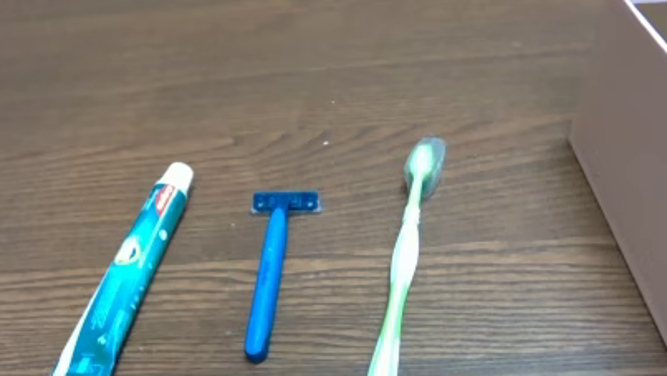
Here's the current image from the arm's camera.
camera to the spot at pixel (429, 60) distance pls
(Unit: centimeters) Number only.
45.9
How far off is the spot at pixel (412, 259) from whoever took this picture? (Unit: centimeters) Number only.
28.8
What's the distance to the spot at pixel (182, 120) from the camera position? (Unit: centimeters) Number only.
42.3
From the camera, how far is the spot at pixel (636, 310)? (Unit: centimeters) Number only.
25.9
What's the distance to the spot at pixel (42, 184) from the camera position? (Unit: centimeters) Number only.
37.8
